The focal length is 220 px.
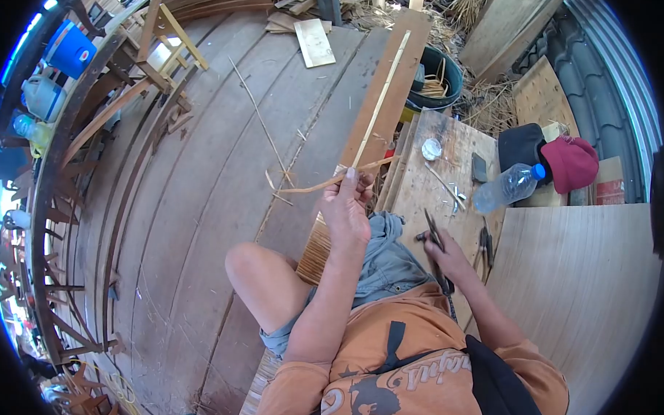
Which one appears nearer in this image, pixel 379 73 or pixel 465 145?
pixel 379 73

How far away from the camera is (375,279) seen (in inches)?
16.07

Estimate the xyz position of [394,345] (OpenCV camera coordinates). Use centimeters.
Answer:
(9.1, 20.0, 27.1)

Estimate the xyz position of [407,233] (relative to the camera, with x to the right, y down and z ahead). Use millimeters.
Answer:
(199, 70, 569)

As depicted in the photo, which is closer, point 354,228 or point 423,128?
point 354,228

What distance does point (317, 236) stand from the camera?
46.0cm

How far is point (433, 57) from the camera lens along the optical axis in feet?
2.278

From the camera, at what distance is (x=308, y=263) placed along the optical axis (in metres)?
0.475

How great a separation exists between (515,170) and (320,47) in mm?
1169

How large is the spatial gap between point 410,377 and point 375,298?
22.0cm

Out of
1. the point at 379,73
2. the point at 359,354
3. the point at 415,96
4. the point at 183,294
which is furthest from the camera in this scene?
the point at 183,294

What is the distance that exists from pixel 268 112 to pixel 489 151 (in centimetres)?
97.3

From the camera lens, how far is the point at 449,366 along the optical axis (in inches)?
7.68

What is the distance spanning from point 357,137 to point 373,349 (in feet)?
1.212

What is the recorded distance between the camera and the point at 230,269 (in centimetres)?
38.0

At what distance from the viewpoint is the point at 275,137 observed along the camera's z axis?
3.210 ft

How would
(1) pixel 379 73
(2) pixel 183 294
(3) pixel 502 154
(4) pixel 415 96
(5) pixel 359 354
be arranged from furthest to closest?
(2) pixel 183 294 → (4) pixel 415 96 → (3) pixel 502 154 → (1) pixel 379 73 → (5) pixel 359 354

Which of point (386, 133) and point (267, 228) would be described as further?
point (267, 228)

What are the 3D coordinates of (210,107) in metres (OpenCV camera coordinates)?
(-0.667, -0.547, 1.009)

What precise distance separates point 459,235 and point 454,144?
281 mm

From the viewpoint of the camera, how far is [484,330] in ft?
0.968

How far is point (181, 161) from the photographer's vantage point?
0.967 metres

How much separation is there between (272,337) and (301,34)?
1.450 m
